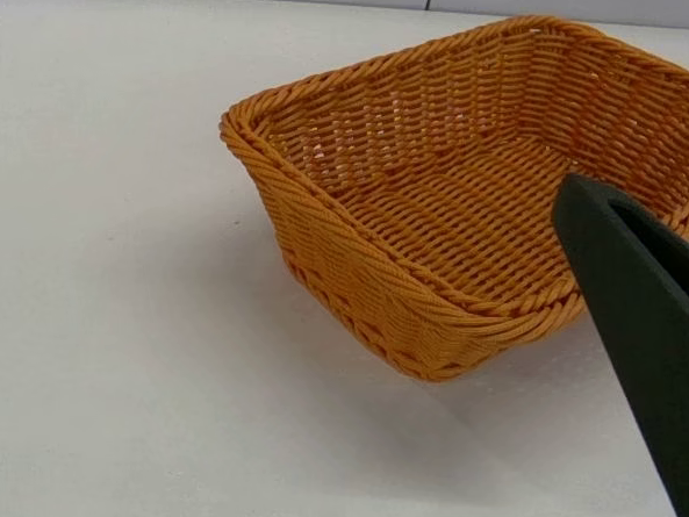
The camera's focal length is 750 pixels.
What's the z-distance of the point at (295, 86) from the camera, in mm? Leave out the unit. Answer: 420
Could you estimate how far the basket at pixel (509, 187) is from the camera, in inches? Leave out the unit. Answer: 20.2
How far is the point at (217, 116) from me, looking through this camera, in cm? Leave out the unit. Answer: 52.5
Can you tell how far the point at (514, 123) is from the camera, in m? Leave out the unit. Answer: 0.565
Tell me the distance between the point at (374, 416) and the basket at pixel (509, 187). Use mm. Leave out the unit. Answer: 214
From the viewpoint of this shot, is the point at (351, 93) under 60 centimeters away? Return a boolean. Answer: True
